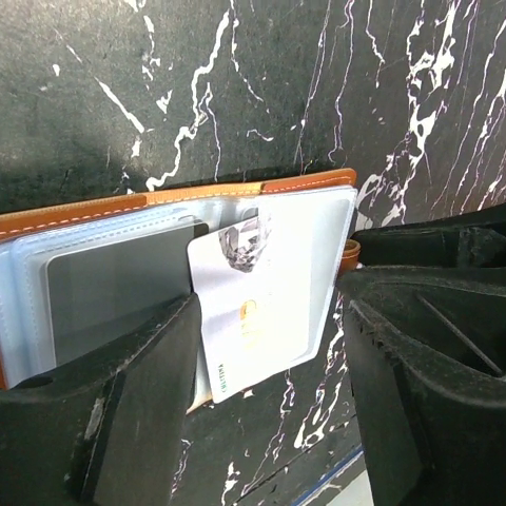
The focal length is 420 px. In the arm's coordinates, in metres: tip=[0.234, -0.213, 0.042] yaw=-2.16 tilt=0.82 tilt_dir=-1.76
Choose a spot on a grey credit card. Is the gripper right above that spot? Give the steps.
Grey credit card: pixel (108, 289)
Spot straight below the gripper: (239, 287)
Error right in the image ≈ -0.047 m
Error up in the image ≈ 0.023 m
Image right, in the arm's axes = (cos(yaw), sin(yaw)) = (cos(-2.16), sin(-2.16)) = (-0.556, -0.831)
Image up, in the arm's axes = (-sin(yaw), cos(yaw)) = (0.831, -0.556)
Move = error right × image right + error up × image up = -0.047 × (-0.556, -0.831) + 0.023 × (0.831, -0.556) = (0.045, 0.026) m
Target = tip + move = (0.234, -0.213) + (0.045, 0.026) = (0.279, -0.187) m
Distance to move = √(0.045² + 0.026²) = 0.052 m
Lined up (within 0.02 m)? 0.052 ≥ 0.02, so no
